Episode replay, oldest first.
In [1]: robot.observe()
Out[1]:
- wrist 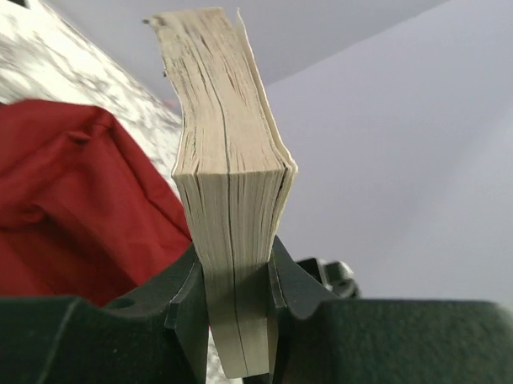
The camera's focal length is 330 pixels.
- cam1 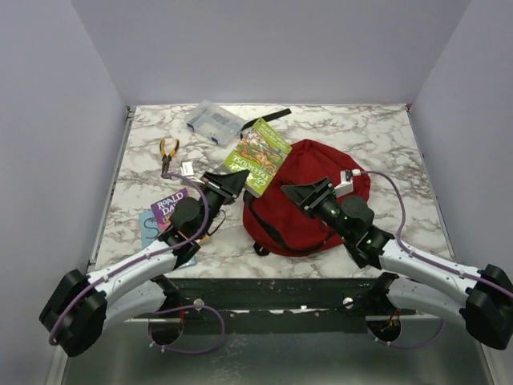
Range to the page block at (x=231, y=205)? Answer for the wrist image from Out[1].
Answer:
It's 9.5 cm away.
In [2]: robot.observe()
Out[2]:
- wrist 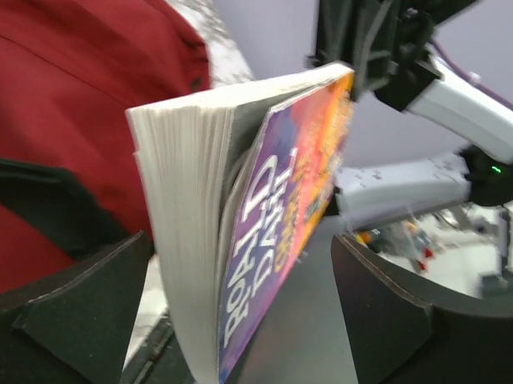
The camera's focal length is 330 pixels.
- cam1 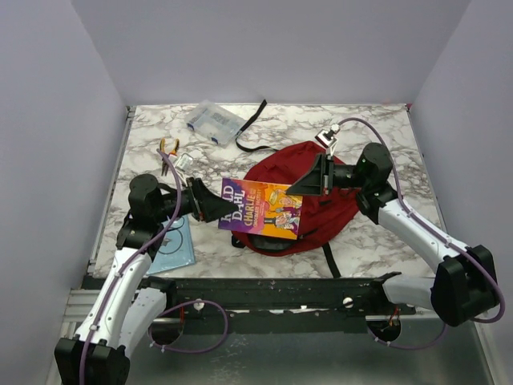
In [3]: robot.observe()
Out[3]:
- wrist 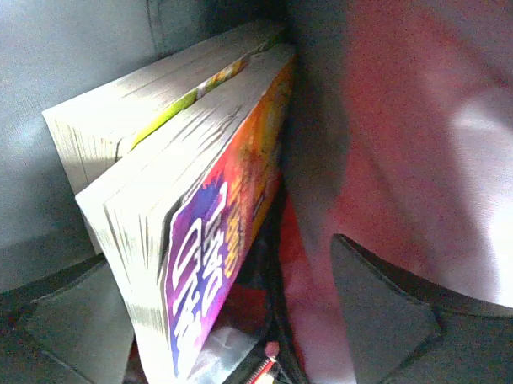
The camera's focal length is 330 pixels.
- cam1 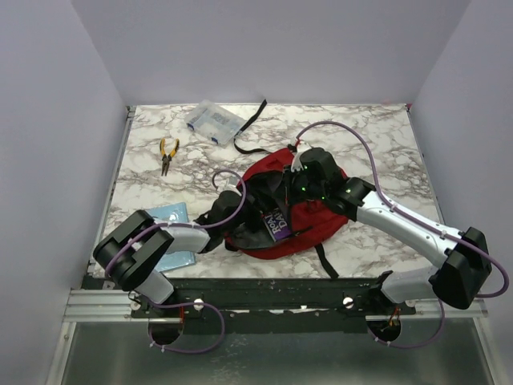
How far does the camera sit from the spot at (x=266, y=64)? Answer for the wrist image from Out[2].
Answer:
Looks like 80.2 cm.
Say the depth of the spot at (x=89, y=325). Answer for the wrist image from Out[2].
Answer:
Around 9.1 cm.
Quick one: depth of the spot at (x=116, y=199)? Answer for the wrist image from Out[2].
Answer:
Approximately 24.2 cm.
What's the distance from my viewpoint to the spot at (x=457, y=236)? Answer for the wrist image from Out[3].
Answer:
12.0 cm, roughly.
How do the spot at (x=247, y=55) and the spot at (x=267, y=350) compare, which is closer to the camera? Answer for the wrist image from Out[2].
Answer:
The closer one is the spot at (x=267, y=350).
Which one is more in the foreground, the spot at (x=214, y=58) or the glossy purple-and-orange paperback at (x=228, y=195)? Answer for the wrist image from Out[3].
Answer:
The glossy purple-and-orange paperback at (x=228, y=195) is closer.
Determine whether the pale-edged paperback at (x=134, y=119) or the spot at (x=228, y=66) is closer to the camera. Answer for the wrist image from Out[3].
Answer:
The pale-edged paperback at (x=134, y=119) is closest.
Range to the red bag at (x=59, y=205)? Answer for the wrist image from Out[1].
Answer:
About 30.3 cm.
